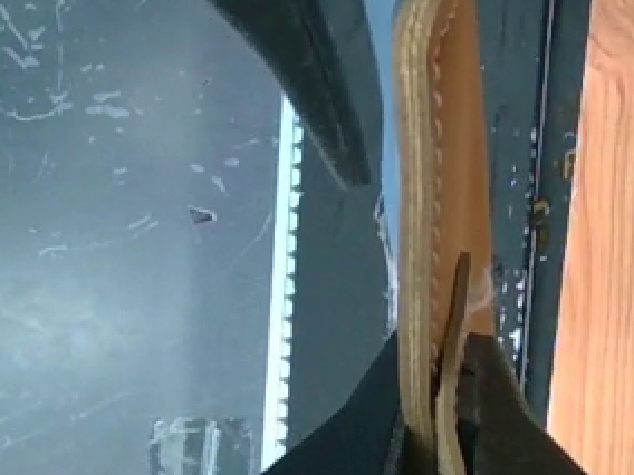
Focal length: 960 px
Prompt: How much farther from the viewer is the surface at column 32, row 30 than the surface at column 552, row 105?
Response: 4.1 in

Prompt: Camera-to-surface at column 202, row 250 range?
Response: 20.2 in

Prompt: For this image, determine the depth of the surface at column 132, row 237.
Response: 20.8 in

Prompt: What distance is the surface at column 12, row 99 from the camera at?
Response: 21.7 in

